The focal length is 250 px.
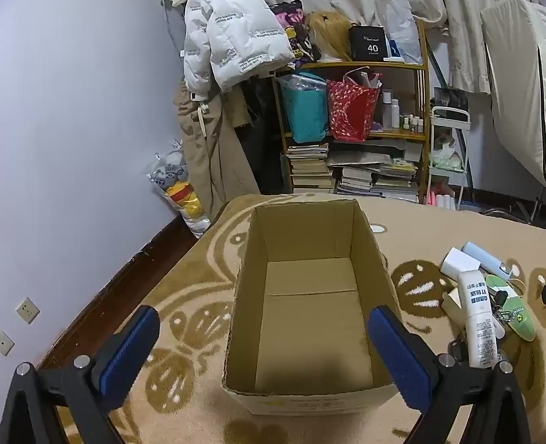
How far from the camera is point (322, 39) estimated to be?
86.7cm

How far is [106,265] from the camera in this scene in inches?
37.31

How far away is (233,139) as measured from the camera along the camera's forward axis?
1.090m

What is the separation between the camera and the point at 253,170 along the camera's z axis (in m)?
1.260

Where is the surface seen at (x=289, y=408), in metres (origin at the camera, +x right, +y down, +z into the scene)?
(0.016, 0.159, 0.169)

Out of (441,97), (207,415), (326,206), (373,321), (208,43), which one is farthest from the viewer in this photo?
(441,97)

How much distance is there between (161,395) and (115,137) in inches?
42.50

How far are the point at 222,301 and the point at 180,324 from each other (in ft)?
0.253

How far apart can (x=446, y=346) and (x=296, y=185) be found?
1071 mm

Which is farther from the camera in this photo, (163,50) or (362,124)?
(163,50)

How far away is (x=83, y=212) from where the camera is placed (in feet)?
2.708

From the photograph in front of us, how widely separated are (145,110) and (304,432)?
133.5 cm

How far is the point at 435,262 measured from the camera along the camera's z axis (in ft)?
1.147

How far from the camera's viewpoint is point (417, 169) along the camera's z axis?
3.477 feet

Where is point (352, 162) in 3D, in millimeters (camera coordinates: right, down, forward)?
(376, -285, 1110)

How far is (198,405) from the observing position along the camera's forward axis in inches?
8.82

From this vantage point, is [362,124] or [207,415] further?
[362,124]

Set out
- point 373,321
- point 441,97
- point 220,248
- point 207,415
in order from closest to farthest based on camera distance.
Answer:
point 373,321 < point 207,415 < point 220,248 < point 441,97

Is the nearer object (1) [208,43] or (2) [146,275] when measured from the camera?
(1) [208,43]

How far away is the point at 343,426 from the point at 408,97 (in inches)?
52.50

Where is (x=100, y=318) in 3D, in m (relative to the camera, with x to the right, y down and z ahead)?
(-0.796, 0.432, 0.877)

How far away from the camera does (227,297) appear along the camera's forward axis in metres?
0.379

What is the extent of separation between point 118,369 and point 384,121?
4.029ft
